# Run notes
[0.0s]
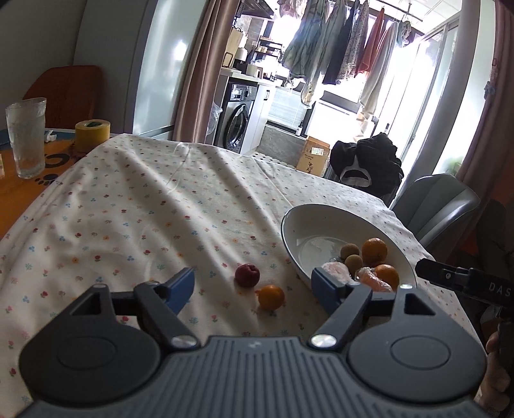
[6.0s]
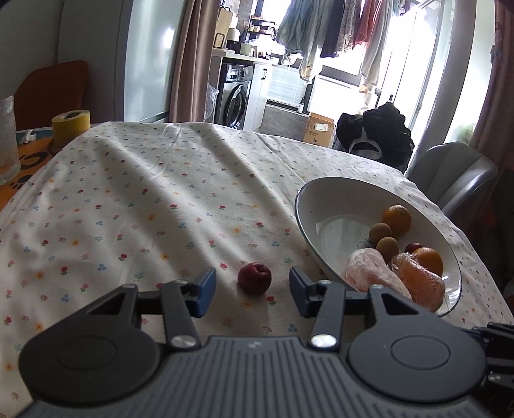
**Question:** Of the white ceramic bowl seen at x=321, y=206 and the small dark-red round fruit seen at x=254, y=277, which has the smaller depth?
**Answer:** The small dark-red round fruit

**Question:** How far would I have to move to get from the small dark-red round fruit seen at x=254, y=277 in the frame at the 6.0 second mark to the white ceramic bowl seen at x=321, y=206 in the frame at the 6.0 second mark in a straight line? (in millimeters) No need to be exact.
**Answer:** ~129 mm

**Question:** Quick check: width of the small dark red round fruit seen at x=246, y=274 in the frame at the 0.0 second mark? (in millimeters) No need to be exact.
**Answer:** ~26 mm

